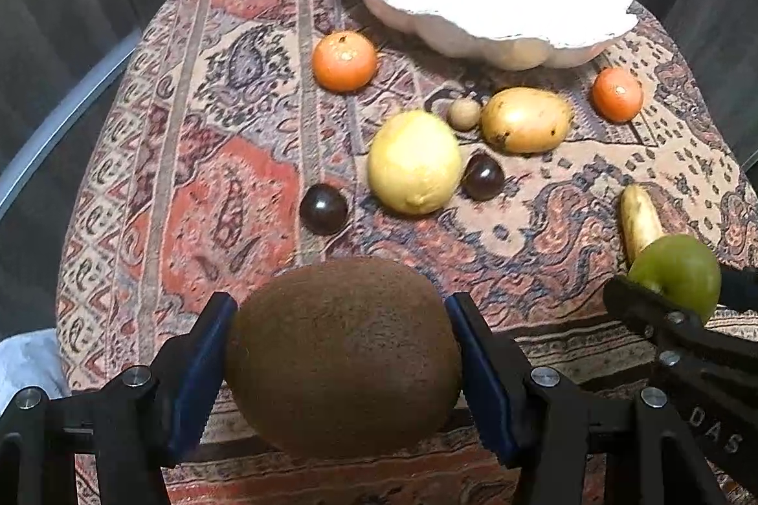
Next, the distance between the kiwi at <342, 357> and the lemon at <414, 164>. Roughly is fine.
About 14 cm
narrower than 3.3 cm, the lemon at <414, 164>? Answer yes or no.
No
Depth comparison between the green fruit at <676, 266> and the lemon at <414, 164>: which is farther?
The lemon
